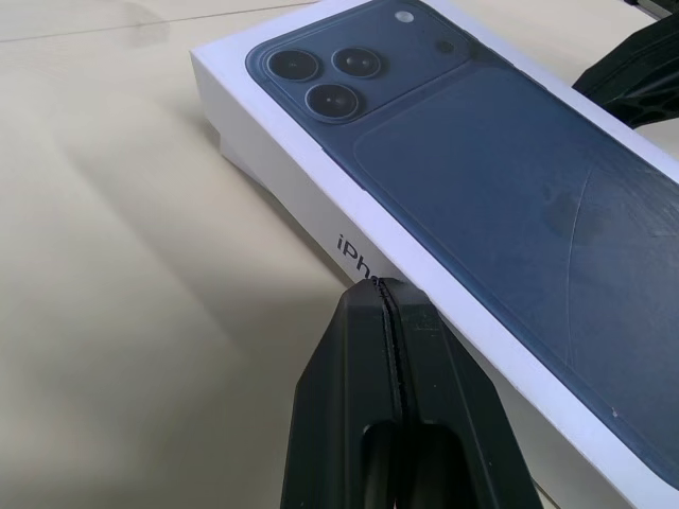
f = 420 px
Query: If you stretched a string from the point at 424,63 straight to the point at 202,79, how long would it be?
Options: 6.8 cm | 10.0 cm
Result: 6.8 cm
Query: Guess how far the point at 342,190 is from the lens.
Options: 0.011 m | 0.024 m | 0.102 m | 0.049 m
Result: 0.102 m
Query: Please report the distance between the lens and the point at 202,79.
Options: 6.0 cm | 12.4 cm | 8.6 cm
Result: 12.4 cm
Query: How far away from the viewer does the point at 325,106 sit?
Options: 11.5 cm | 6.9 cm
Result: 11.5 cm
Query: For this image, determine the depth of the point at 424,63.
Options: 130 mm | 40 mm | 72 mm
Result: 130 mm
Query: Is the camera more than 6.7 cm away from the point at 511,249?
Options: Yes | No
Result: Yes
